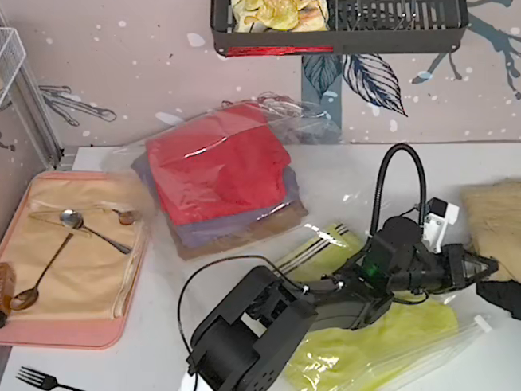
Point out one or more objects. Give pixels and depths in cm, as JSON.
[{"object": "red folded garment", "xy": [225, 162], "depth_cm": 107.6}, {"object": "black wire basket", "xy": [378, 5], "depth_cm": 109.4}, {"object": "metal spoon on tray", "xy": [76, 222], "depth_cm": 109.6}, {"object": "tan cloth on tray", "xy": [78, 242], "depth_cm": 107.8}, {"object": "pink tray", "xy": [67, 273], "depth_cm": 103.2}]
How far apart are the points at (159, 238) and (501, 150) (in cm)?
73.1
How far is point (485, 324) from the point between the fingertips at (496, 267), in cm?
9.2
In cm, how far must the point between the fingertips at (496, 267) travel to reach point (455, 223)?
9.5
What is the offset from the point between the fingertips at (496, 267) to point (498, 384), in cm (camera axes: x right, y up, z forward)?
-0.3, -18.1, -1.6
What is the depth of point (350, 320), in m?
0.783
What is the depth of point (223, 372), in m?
0.626
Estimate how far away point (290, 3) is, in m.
0.876
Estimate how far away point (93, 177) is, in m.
1.182
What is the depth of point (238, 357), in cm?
62.6
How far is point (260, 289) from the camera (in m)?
0.651
